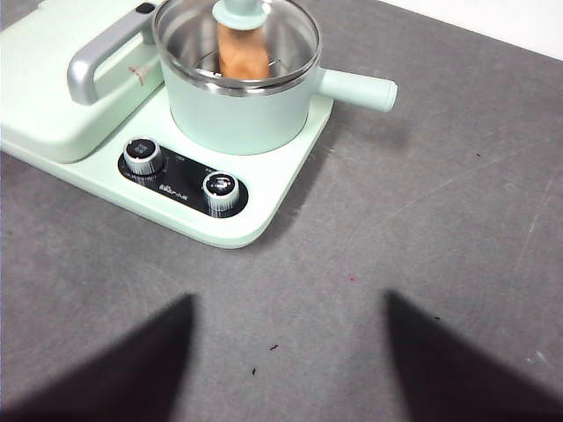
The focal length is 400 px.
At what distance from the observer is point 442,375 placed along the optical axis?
7.9cm

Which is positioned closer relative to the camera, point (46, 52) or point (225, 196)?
point (225, 196)

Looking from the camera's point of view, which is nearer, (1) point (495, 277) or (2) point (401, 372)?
(2) point (401, 372)

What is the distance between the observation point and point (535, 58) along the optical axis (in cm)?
66.0

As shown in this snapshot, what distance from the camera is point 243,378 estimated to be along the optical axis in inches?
13.60

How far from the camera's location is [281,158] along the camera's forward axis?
1.364ft

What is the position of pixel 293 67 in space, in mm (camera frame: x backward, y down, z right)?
(-418, -150, 5)

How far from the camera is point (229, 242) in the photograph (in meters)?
0.364

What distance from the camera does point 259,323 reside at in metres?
0.373

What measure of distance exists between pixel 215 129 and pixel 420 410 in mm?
333

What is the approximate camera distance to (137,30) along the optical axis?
399mm

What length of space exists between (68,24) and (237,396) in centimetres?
43.3

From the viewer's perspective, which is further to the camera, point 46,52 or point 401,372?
point 46,52

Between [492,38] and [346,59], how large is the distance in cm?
27.7

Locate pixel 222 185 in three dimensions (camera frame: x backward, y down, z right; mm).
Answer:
(-367, -23, -62)

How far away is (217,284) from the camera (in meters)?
0.389

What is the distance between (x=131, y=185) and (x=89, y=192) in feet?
0.283
